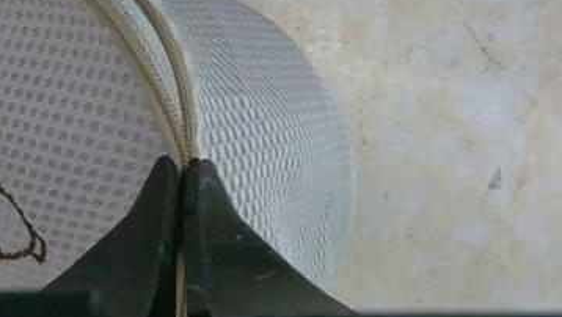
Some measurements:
Input: What depth does the camera see pixel (551, 21) at?
Output: 38.4 centimeters.
Input: What depth does the camera see the beige zipper @ (137, 19) at?
Output: 16.0 centimeters.
Input: What depth does the camera see pixel (65, 112) at?
Output: 17.1 centimeters.
Input: What depth does the camera see pixel (68, 151) at?
Output: 17.2 centimeters.
Input: What depth does the camera see pixel (526, 10) at?
Output: 38.0 centimeters.
Input: What depth does the camera see pixel (179, 240) at?
Output: 10.4 centimeters.
